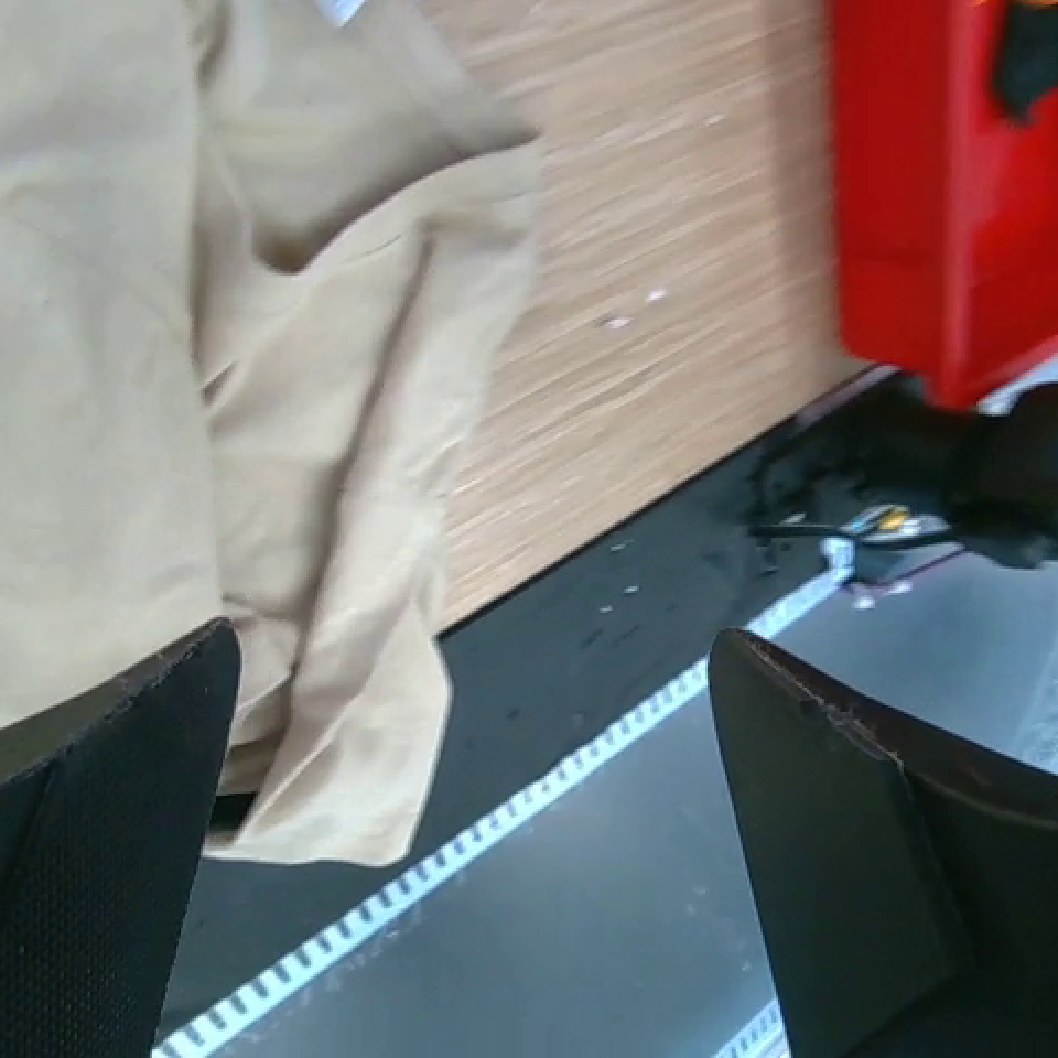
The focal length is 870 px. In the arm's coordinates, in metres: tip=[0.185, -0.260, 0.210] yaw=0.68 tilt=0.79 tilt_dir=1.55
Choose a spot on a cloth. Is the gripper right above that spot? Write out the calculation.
Cloth: at (162, 287)
Going straight down, the gripper lands at: (186, 448)
Error right in the image ≈ -0.003 m
Error up in the image ≈ 0.054 m
Image right, in the arm's axes = (cos(yaw), sin(yaw)) = (cos(0.68), sin(0.68)) = (0.778, 0.629)
Image up, in the arm's axes = (-sin(yaw), cos(yaw)) = (-0.629, 0.778)
Move = error right × image right + error up × image up = -0.003 × (0.778, 0.629) + 0.054 × (-0.629, 0.778) = (-0.036, 0.040) m
Goal = tip + move = (0.185, -0.260) + (-0.036, 0.040) = (0.149, -0.220) m
Distance to move = √((-0.036)² + 0.040²) = 0.054 m
Lined up (within 0.02 m)? 0.054 ≥ 0.02, so no
